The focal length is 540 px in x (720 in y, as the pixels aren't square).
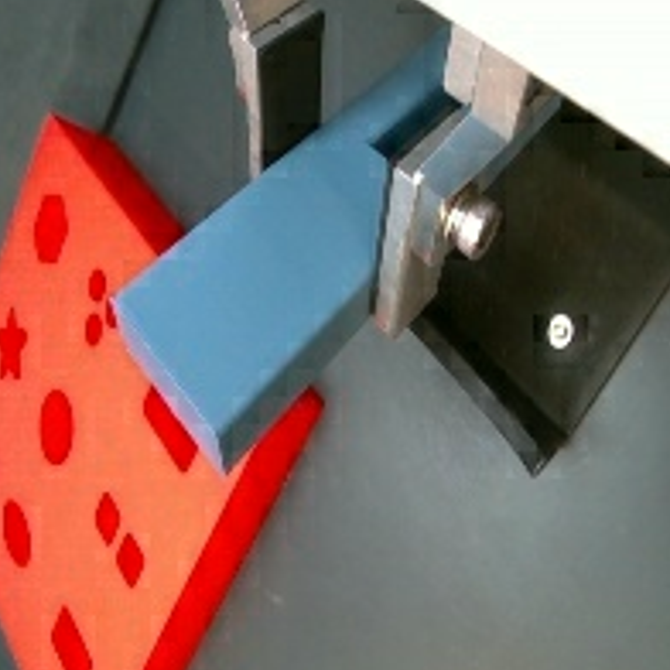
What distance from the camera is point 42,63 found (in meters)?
0.355

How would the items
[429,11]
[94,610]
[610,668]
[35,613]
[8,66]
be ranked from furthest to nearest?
[8,66]
[35,613]
[94,610]
[429,11]
[610,668]

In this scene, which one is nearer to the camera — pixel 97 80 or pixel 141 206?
pixel 141 206

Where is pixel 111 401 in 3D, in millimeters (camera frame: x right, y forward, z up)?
(-129, 301, -29)

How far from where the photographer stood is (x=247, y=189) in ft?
0.512

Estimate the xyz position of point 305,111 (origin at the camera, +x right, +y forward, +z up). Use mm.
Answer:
(-9, 164, 51)

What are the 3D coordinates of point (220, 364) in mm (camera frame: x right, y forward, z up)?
(-27, 127, -5)

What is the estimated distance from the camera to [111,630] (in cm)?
29.4

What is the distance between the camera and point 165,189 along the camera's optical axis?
1.167 ft

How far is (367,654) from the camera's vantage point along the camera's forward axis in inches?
10.82

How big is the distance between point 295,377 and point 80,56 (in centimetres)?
31.6

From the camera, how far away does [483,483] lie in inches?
9.91

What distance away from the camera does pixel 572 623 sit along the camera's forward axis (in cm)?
23.2

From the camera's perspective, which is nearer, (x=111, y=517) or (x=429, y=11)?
(x=429, y=11)

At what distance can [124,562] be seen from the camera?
0.296m

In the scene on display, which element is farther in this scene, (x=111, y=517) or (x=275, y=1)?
(x=111, y=517)

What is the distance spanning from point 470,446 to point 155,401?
0.553 ft

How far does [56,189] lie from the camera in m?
0.333

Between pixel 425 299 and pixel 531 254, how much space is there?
0.354 ft

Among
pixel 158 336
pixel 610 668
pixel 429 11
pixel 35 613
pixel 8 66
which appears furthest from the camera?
pixel 8 66

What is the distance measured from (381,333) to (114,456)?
16.0 cm

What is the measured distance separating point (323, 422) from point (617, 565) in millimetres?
145

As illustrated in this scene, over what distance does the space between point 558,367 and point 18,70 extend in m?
0.364
